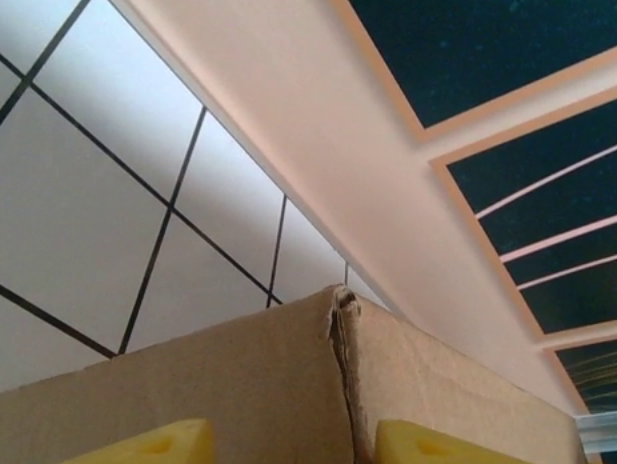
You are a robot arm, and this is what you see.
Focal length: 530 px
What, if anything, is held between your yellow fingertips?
Nothing that can be seen
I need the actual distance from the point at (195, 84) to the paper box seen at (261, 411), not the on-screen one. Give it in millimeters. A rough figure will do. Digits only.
314
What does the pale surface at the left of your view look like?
White tiles with dark lines
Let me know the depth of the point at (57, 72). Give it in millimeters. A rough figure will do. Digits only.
268
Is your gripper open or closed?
Open
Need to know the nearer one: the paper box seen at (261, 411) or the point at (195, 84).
paper box seen at (261, 411)
